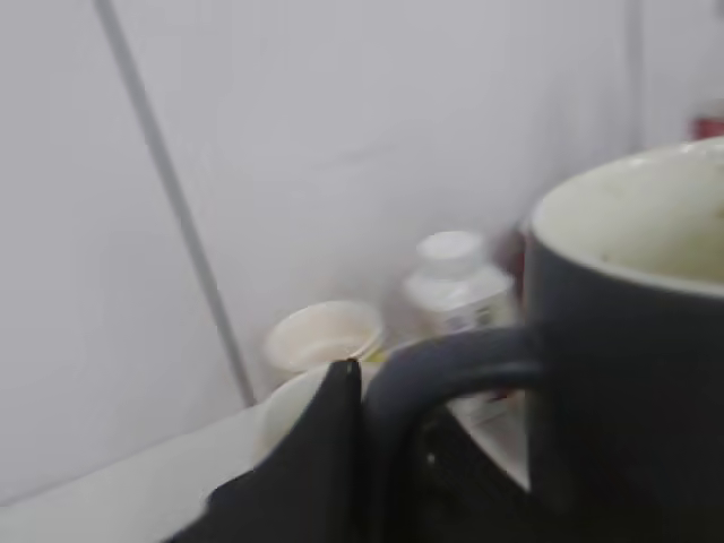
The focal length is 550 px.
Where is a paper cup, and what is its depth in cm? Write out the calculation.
Location: (325, 333)
Endpoints: (265, 349), (383, 326)
Size in pixels = √((383 − 265)² + (349 − 326)²) = 120 px
Actual size ≈ 7.6 cm
Depth = focal length × actual size ÷ size in pixels = 550 × 7.6 ÷ 120 = 34.8 cm
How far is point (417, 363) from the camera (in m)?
0.095
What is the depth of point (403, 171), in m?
0.430
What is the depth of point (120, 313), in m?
0.373
